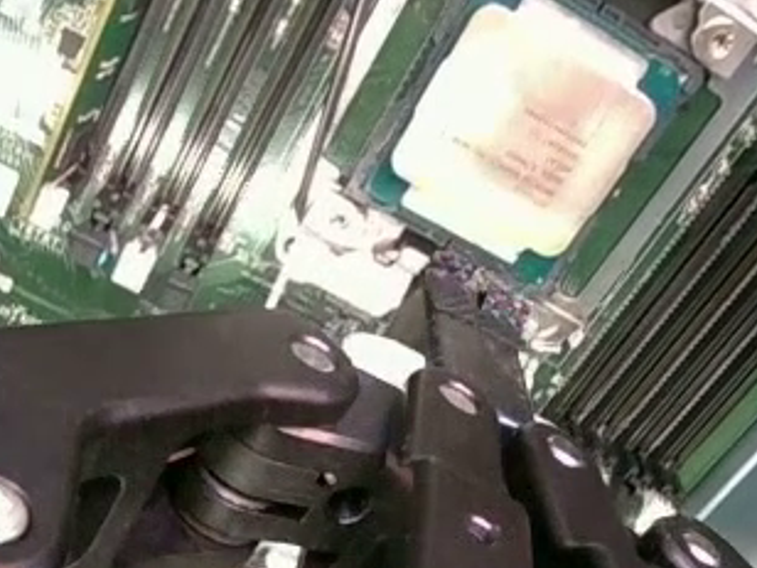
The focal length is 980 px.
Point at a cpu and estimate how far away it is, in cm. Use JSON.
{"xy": [537, 119], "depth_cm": 19.4}
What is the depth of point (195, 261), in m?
0.209
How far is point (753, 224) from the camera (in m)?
0.211
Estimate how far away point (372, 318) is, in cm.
22.6
